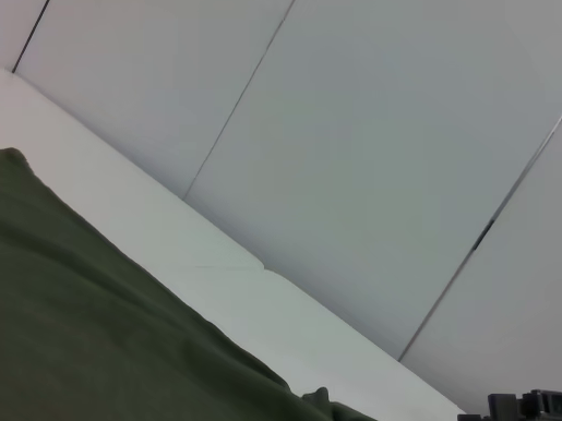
distance from camera to point (175, 196)? Measure in centimetres. Leave out the unit.
96
Is point (23, 112) more in the foreground than point (50, 37)?
Yes.
depth from camera for point (241, 410)
Measure in centimetres. Leave out the unit.
45
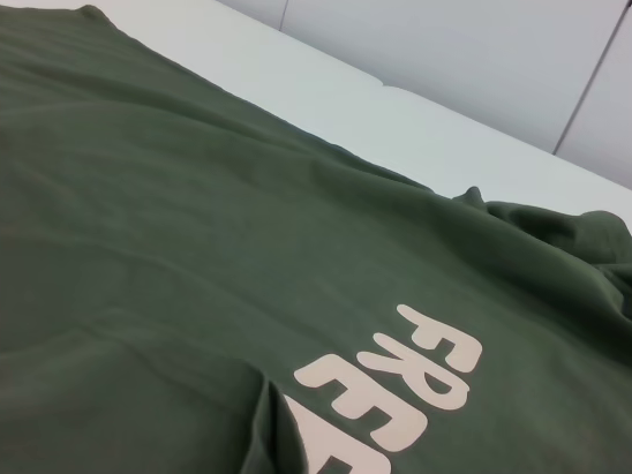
distance from camera to point (355, 222)? Measure in centimetres. Leave out the unit.
44
Is point (66, 216) more in the foreground than point (366, 237)?
Yes.
depth from camera for point (222, 367)
Measure in centimetres. Leave out the unit.
28
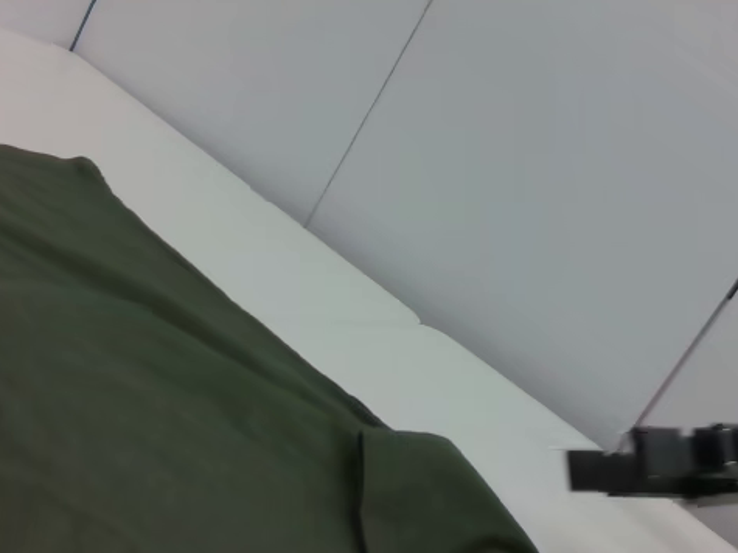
distance from camera to point (62, 309)? Measure in centimetres. Leave out the unit.
48
Is point (510, 317) more in the foreground than point (62, 41)?
Yes.
depth from camera for point (305, 271)
Measure in centimetres. Leave out the unit.
82
